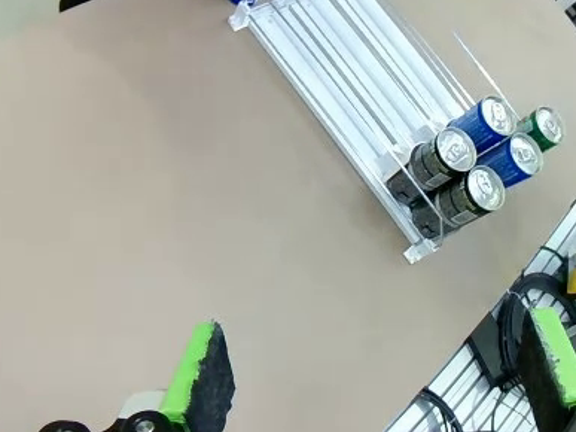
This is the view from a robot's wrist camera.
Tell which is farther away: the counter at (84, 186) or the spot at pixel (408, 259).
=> spot at pixel (408, 259)
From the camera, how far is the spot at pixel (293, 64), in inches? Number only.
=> 25.8
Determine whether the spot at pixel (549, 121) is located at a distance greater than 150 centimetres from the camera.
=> no
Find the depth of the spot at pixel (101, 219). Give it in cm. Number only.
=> 52.1
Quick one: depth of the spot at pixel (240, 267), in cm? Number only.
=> 56.0
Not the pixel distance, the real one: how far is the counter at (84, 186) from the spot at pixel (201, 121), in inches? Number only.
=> 6.0
